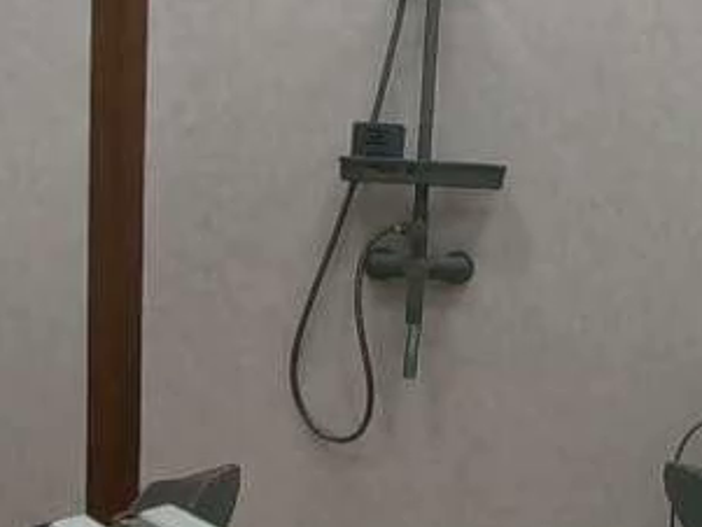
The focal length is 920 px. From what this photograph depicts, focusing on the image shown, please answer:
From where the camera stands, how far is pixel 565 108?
161.1cm

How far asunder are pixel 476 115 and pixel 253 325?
0.56 meters

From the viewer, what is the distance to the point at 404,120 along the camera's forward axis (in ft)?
5.38

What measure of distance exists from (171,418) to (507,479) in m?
0.63

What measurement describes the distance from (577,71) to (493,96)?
0.15m

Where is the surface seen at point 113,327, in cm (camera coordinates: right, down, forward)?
(-22.1, 6.0, 87.4)

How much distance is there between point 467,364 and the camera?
1.67 m

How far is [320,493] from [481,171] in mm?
668

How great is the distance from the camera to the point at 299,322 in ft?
5.54

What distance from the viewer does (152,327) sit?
1.72 meters

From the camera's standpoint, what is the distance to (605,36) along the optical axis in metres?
1.59

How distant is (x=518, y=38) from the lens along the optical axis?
1.61m

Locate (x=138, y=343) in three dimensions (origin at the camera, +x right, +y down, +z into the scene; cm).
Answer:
(-20.2, 7.7, 89.6)

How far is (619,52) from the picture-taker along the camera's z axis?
5.229 feet

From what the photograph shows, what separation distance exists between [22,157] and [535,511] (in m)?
1.15

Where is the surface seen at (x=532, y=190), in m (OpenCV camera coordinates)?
(0.326, -0.132, 1.629)

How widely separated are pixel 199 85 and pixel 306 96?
0.642ft

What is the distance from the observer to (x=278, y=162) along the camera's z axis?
1674mm
